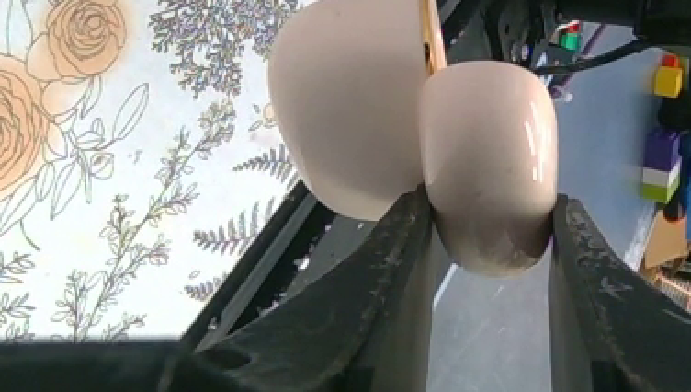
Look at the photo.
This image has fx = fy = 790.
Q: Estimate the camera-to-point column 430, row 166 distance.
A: Roughly 12.4 centimetres
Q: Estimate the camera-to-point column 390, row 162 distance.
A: Roughly 13.6 centimetres
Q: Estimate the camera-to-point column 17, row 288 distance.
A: Roughly 25.2 centimetres
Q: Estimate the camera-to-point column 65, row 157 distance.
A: Roughly 25.4 centimetres
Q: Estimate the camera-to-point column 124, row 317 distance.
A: Roughly 28.8 centimetres
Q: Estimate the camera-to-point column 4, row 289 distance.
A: Roughly 24.8 centimetres
